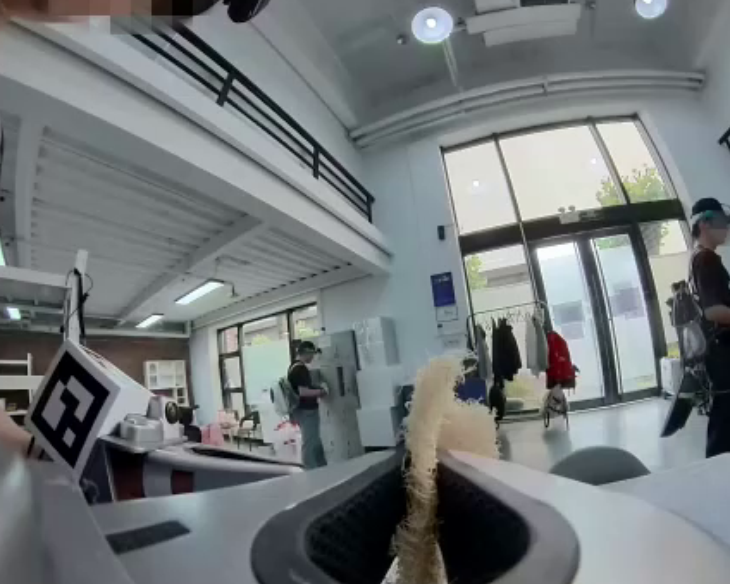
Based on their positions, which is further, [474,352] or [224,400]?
[224,400]

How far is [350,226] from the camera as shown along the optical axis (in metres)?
3.059

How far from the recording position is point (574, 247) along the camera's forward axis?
9.641 ft

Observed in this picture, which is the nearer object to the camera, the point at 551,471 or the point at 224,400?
the point at 551,471

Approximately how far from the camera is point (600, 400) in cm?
231.3

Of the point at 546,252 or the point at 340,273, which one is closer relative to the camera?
the point at 546,252

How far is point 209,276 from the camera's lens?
3.701 metres

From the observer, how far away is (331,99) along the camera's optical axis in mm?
3615

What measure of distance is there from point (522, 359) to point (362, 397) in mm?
2213

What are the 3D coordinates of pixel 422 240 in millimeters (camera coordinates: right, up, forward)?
(831, 775, 3748)

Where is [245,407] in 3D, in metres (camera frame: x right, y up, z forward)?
(-2.461, -2.213, 4.811)

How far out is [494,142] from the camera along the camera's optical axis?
3.744 meters

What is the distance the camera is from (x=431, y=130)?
12.978ft

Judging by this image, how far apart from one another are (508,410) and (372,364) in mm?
1973

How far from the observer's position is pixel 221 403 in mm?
4933

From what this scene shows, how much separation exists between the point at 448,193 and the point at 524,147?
1.574 m

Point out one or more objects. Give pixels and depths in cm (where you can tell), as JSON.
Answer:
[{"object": "scrubber", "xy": [424, 474], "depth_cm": 7.9}, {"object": "person", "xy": [718, 324]}]

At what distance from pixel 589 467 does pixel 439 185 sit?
4.058 metres
